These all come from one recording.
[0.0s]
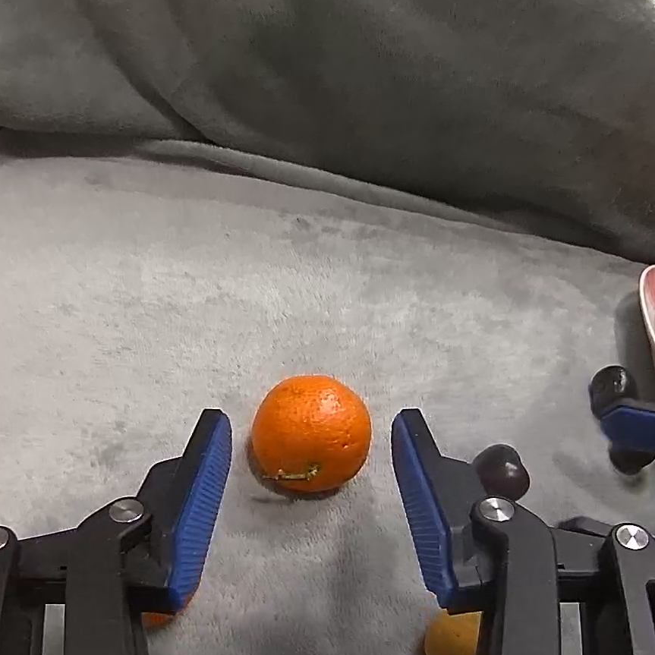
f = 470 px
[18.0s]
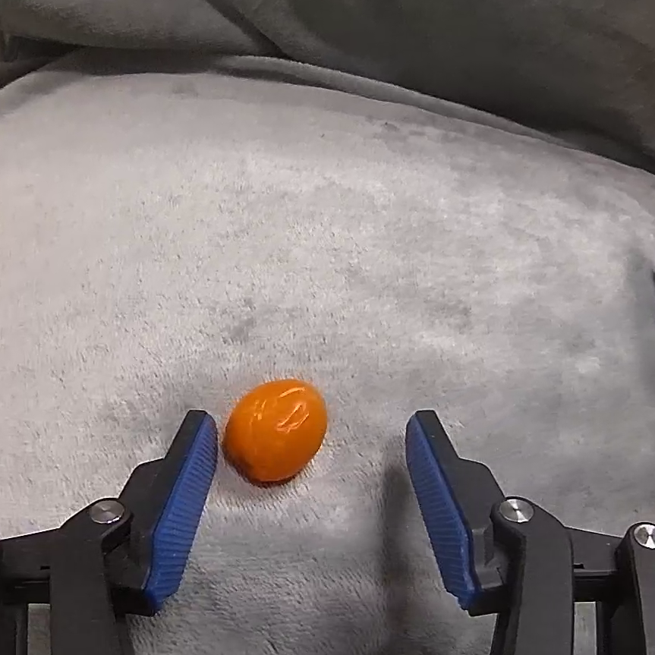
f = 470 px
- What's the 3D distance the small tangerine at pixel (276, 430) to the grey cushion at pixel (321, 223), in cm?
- 9.2 centimeters.
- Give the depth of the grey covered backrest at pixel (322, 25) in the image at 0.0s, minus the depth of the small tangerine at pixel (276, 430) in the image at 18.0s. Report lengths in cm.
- 8.7 centimeters.
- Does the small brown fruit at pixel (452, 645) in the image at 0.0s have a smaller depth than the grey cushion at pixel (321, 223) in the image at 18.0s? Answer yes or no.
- Yes.
